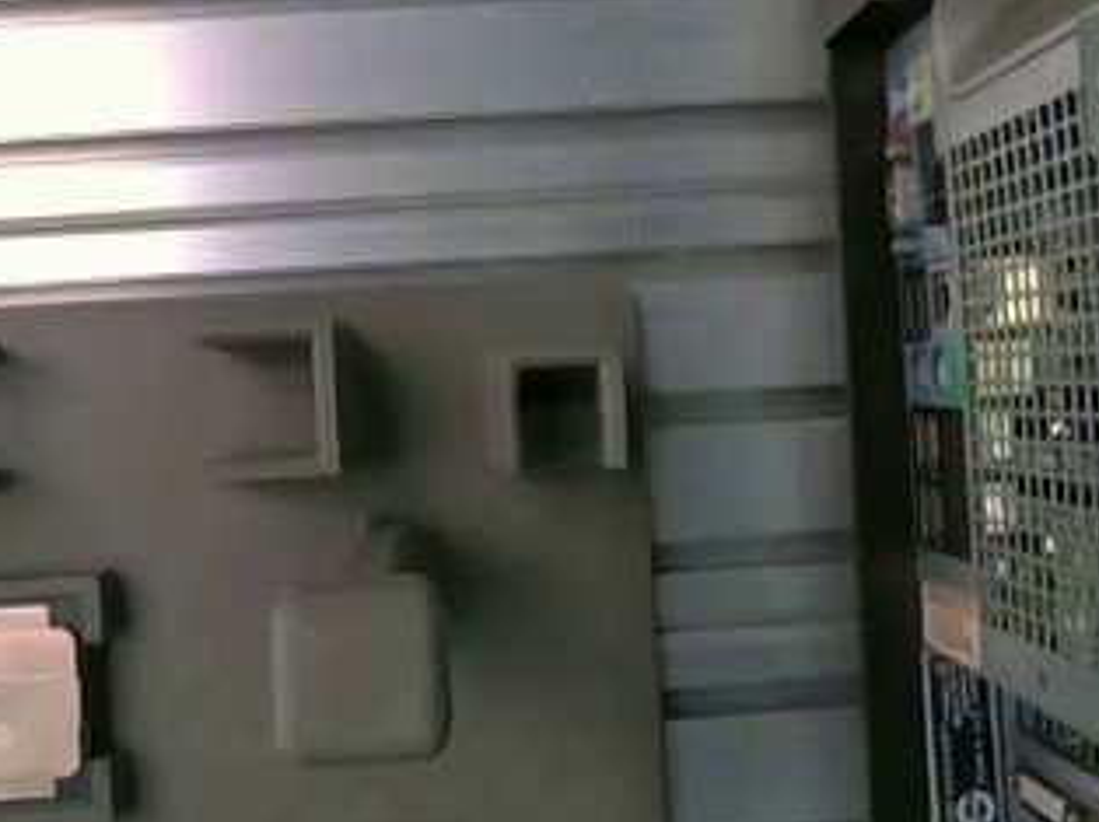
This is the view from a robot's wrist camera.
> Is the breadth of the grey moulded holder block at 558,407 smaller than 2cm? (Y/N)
N
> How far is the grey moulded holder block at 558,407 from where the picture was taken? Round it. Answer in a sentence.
The range from the camera to the grey moulded holder block at 558,407 is 36cm.
